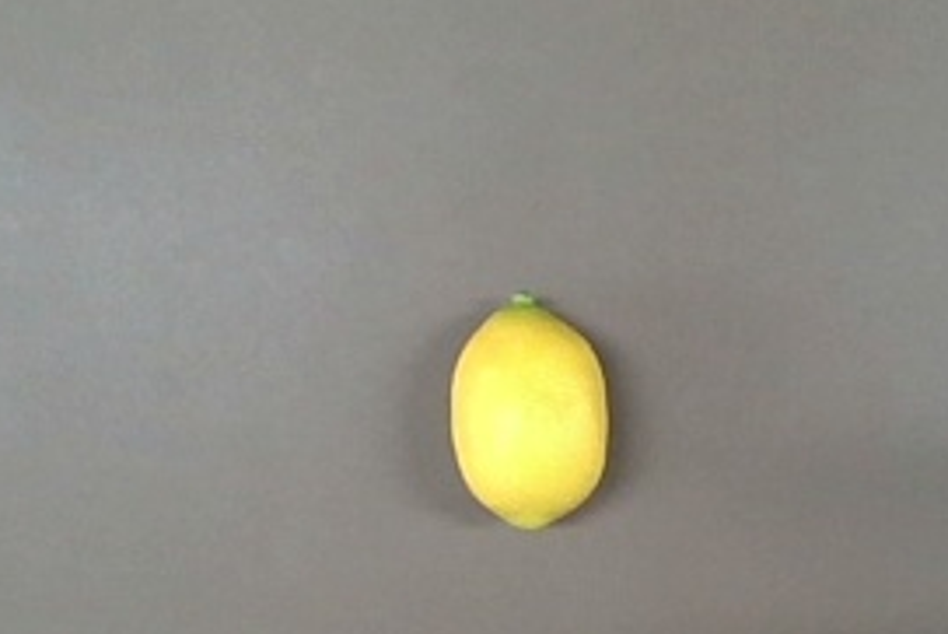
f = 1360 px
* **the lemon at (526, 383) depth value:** 52.0 centimetres
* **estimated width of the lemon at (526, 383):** 6.0 centimetres
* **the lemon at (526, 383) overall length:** 9.2 centimetres
